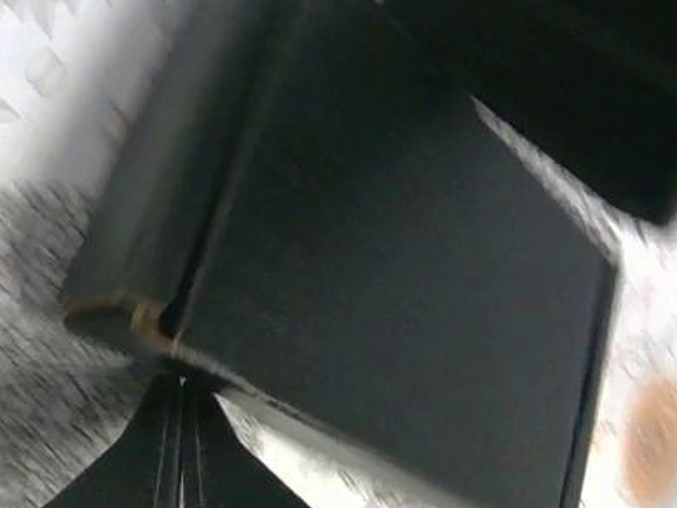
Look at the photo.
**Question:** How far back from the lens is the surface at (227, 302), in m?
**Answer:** approximately 0.125 m

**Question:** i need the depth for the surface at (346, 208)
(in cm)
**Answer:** approximately 14.3 cm

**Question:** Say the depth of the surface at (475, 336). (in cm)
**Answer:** approximately 16.7 cm

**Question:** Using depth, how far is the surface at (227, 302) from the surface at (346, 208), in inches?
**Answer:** approximately 1.2 in

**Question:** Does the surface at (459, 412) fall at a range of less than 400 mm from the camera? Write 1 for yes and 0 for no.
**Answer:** 1

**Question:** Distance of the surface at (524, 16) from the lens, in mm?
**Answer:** approximately 149 mm

